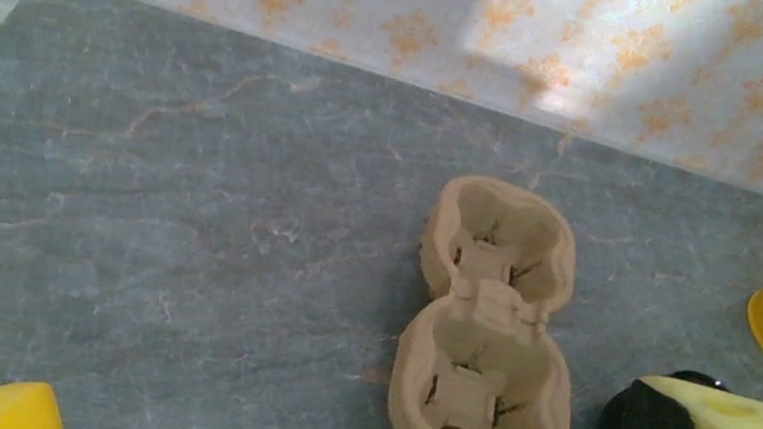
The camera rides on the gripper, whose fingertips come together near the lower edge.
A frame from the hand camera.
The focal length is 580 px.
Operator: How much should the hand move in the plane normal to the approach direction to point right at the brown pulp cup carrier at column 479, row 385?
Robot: Right 9.6 cm, then down 21.2 cm
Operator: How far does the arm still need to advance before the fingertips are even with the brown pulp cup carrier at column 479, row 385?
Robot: 22.7 cm
